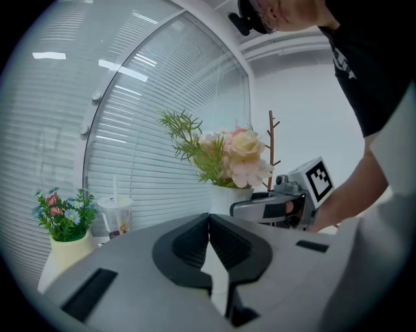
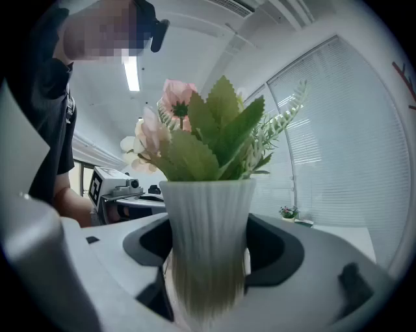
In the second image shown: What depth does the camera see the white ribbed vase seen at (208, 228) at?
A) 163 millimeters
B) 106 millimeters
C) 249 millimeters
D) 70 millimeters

D

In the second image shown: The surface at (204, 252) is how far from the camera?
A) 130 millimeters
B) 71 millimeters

B

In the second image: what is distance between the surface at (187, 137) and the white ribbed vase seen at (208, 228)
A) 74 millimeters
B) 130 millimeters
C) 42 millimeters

A

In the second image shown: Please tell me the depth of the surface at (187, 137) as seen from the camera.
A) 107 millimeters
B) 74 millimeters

B

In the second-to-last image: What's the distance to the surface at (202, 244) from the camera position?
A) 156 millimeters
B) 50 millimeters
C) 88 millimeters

C

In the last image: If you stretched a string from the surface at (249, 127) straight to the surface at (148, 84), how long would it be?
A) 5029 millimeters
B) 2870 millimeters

B

